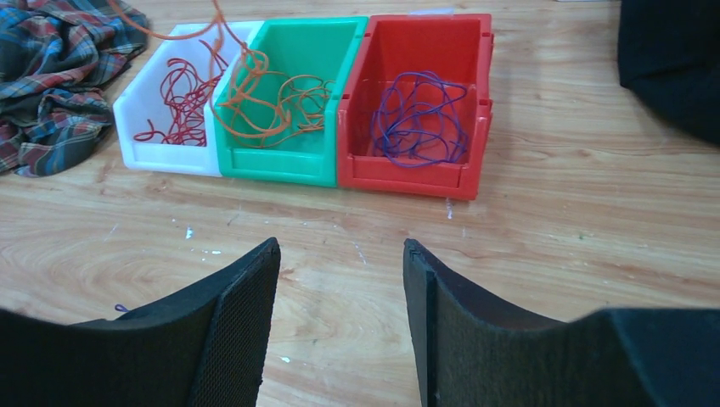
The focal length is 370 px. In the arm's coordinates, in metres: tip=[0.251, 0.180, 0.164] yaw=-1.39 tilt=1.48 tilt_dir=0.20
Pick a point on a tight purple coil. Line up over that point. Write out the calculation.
Tight purple coil: pixel (390, 131)
Going straight down, the gripper lands at: (385, 344)
Gap right in the image ~ 0.016 m
Gap up in the image ~ 0.206 m
Image right, in the arm's axes = (cos(yaw), sin(yaw)) = (cos(-1.39), sin(-1.39)) = (0.180, -0.984)
Image up, in the arm's axes = (-sin(yaw), cos(yaw)) = (0.984, 0.180)
Move = gap right * image right + gap up * image up = 0.016 * (0.180, -0.984) + 0.206 * (0.984, 0.180) = (0.206, 0.021) m
Target = tip + move = (0.251, 0.180) + (0.206, 0.021) = (0.457, 0.201) m
Distance to move = sqrt(0.206**2 + 0.021**2) = 0.207 m
Already lined up (within 0.02 m)? 0.207 >= 0.02, so no
